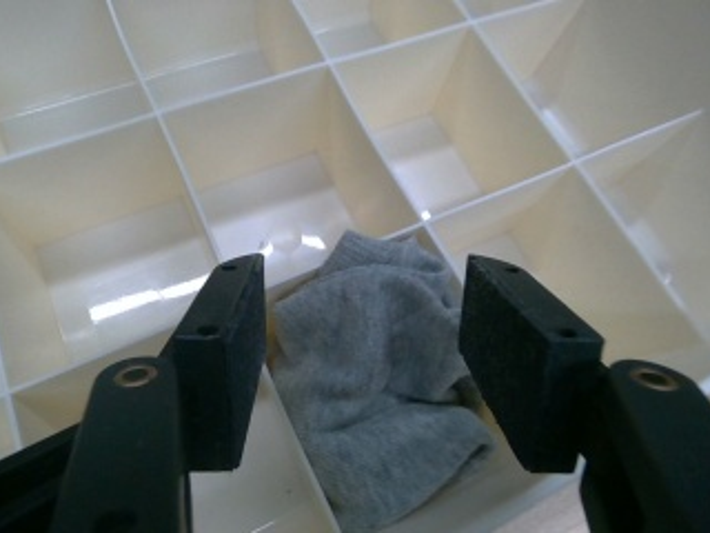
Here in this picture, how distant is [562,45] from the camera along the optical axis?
8.27 inches

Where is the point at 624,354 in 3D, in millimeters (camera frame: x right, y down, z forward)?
(92, 30, 172)

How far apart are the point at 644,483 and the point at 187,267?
150 mm

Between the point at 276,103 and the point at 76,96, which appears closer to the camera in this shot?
the point at 276,103

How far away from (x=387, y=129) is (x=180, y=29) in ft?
0.305

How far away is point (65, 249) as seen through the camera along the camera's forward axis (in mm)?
165

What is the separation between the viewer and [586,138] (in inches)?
8.54

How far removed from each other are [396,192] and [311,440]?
7.6 centimetres

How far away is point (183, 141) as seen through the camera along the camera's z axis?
15.3 centimetres

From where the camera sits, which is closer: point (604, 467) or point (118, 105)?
point (604, 467)

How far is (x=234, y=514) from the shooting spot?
0.470 feet

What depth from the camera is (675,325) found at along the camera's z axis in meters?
0.150

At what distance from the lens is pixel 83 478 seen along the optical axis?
0.047 meters

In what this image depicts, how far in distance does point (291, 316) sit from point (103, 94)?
13.5cm

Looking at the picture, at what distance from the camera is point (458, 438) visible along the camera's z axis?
117 mm

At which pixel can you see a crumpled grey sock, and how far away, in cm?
(382, 367), 12.4 cm

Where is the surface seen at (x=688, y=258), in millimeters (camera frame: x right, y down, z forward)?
(129, -3, 196)

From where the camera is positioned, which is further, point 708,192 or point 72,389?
point 708,192
